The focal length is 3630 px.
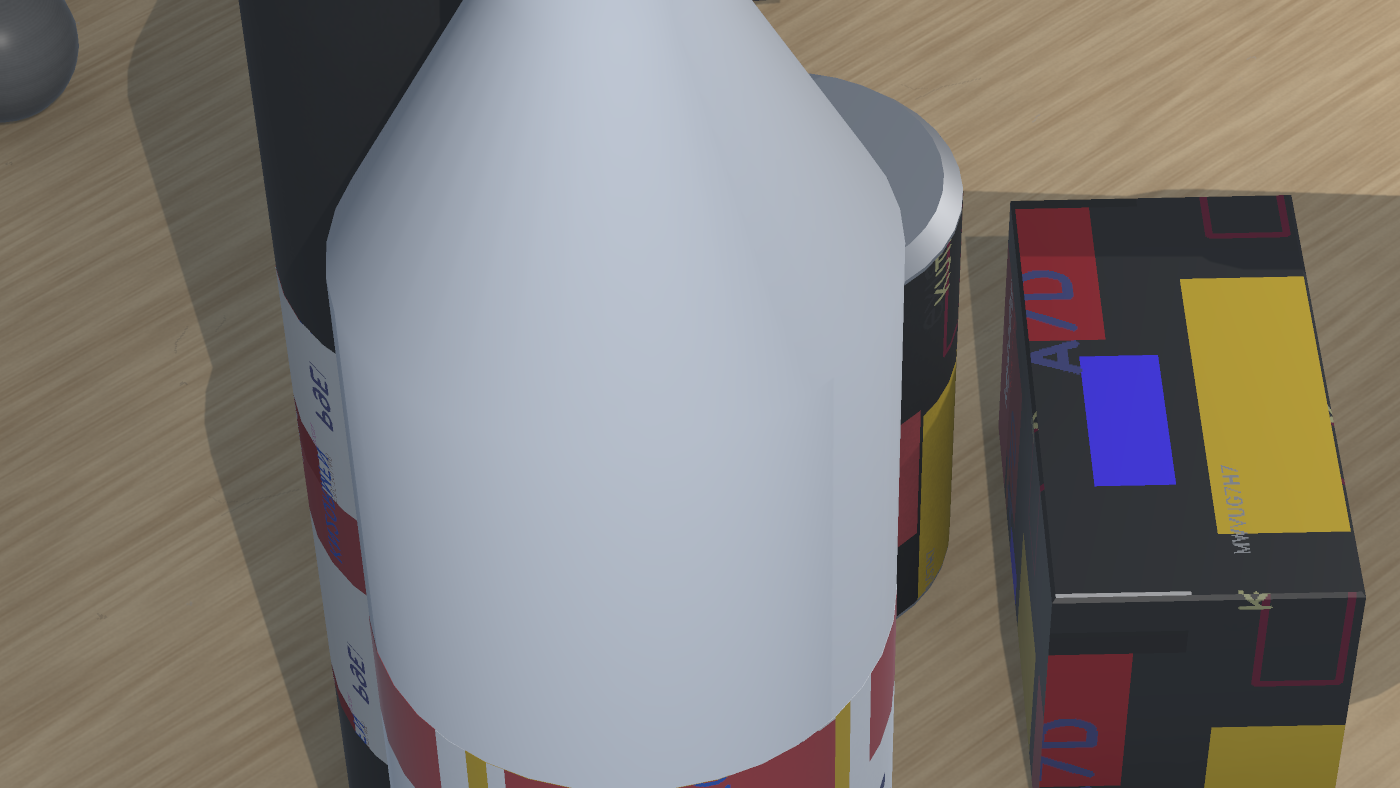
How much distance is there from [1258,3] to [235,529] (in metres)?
0.313

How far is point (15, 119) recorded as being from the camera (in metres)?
0.923

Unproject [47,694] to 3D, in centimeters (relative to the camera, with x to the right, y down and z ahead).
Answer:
(-14.3, 6.6, 79.6)

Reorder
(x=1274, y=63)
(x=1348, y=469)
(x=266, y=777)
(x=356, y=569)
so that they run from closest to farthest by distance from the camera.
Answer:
(x=356, y=569)
(x=266, y=777)
(x=1348, y=469)
(x=1274, y=63)

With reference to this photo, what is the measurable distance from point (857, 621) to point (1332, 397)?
0.305 m

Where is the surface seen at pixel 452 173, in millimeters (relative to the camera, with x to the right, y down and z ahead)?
(-35, -31, 518)

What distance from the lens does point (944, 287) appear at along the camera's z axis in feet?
2.445

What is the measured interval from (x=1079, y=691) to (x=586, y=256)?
0.825 ft

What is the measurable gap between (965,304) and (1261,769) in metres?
0.169

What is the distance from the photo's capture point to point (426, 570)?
0.556 metres

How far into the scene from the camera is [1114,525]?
2.385 feet

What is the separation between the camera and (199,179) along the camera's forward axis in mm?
916

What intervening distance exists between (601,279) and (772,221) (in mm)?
27

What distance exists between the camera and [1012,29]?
3.121 feet

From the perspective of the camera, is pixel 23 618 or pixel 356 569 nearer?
pixel 356 569

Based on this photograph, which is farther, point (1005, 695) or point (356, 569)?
point (1005, 695)

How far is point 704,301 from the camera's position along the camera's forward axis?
517 millimetres

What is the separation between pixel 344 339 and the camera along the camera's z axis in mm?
542

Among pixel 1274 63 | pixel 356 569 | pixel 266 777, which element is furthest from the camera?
pixel 1274 63

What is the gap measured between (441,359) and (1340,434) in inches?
14.57

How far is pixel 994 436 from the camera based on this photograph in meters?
0.846

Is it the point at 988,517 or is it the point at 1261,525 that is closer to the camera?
the point at 1261,525

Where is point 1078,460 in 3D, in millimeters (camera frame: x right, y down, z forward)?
(77, 14, 740)
